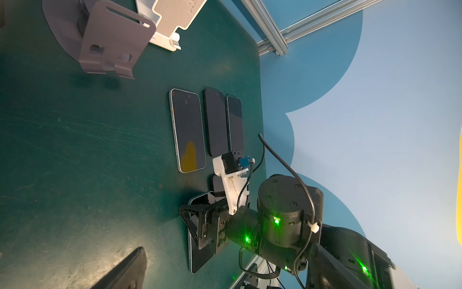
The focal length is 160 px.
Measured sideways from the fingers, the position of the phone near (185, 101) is 8 centimeters left.
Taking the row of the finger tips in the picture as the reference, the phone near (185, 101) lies above it.
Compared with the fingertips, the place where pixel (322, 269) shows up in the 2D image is lower.
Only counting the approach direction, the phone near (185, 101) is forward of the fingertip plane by 27 centimeters.
